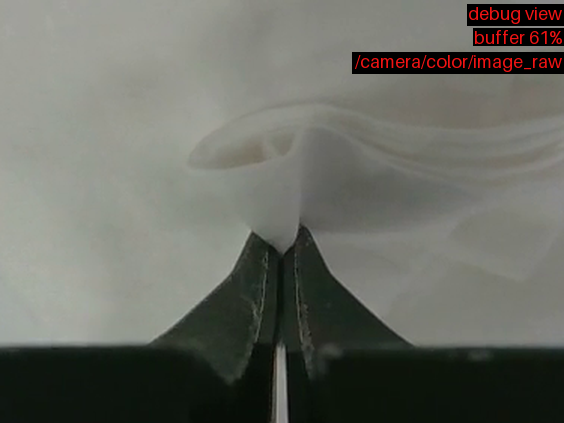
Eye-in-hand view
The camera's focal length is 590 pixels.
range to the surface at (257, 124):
152 mm
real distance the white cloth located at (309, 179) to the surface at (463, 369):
121 mm
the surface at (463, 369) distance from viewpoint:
34 mm
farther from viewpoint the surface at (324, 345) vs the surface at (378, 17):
the surface at (378, 17)
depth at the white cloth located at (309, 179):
154 mm
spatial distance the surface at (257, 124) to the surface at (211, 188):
23 mm
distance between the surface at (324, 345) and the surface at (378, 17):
92 mm
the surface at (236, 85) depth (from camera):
149 mm
